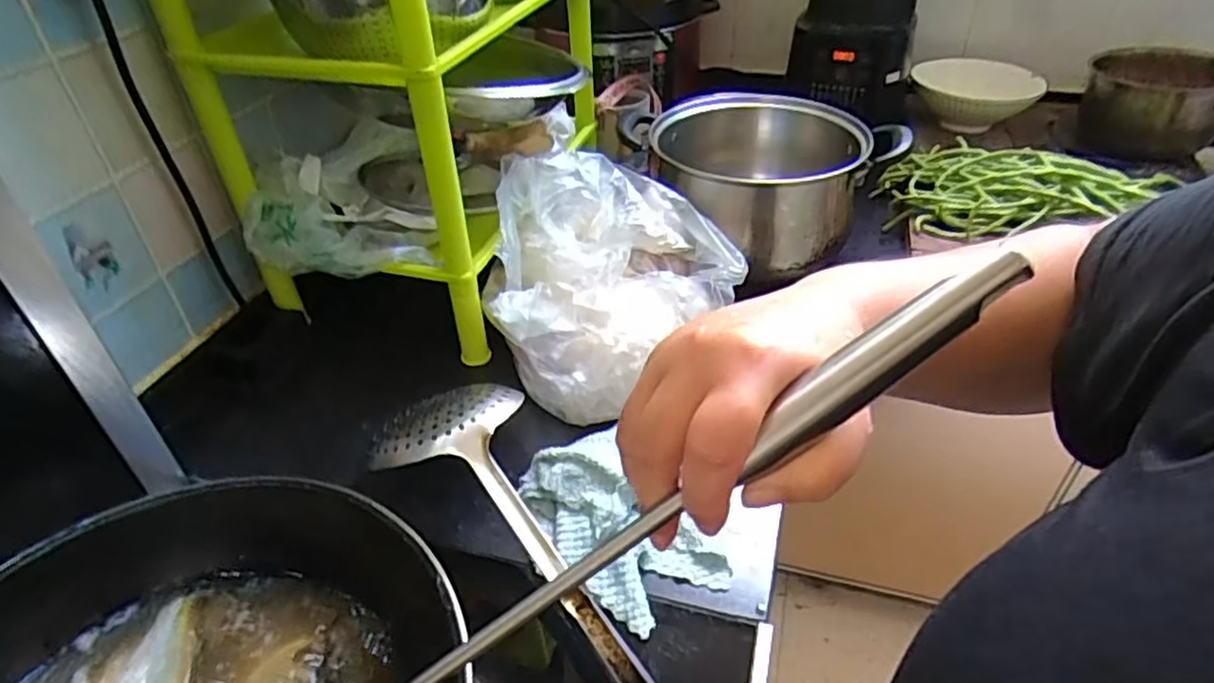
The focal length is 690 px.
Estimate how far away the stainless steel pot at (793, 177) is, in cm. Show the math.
Endpoints: (641, 145), (912, 145)
True span ≈ 34.2 cm
Span in the image = 912 − 641 = 271 px
Distance from the camera = focal length × true span ÷ span in the image = 690 × 34.2 ÷ 271 = 87.1 cm
